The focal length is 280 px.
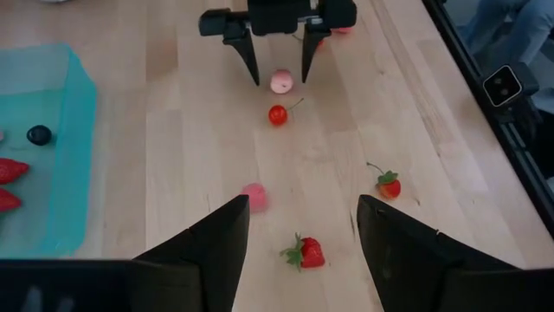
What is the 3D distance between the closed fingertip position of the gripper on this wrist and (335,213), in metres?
0.237

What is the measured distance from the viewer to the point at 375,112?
394 millimetres

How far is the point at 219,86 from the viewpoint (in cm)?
40.6

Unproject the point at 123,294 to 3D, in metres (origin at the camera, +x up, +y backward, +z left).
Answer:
(-0.018, -0.037, 0.021)

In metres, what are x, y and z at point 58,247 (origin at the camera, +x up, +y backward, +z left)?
(-0.089, -0.277, 0.221)

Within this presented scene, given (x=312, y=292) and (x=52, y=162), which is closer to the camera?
(x=312, y=292)

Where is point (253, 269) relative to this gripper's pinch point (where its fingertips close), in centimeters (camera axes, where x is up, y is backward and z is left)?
(-10.3, -19.9, 3.9)

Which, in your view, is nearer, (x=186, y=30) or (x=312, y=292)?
(x=312, y=292)

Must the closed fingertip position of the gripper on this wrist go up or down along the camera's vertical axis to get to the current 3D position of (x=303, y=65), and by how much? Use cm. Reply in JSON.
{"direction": "up", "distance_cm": 14.4}

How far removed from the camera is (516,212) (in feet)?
1.116

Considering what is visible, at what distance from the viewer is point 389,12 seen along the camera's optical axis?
476mm

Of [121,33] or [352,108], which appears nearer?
[352,108]

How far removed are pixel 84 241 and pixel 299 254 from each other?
0.245 metres

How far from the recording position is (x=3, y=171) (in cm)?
32.4

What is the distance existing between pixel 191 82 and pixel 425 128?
33.7 cm

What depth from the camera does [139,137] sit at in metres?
0.371

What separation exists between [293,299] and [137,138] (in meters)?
0.280

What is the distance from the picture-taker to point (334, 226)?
1.080ft

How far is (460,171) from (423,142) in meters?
0.058

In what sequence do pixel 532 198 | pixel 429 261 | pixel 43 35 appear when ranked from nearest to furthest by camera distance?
pixel 429 261 < pixel 532 198 < pixel 43 35

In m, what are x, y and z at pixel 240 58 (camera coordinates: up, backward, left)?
(0.153, -0.427, 0.060)

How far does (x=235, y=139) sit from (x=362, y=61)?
9.07 inches

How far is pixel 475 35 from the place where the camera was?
0.469 m

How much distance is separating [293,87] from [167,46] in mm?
209

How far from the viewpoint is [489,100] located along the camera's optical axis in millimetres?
388

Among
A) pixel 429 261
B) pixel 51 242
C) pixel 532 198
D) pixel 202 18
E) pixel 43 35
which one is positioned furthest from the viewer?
pixel 43 35

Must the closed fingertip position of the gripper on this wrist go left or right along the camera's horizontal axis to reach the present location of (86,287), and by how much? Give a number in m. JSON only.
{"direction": "left", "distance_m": 0.035}
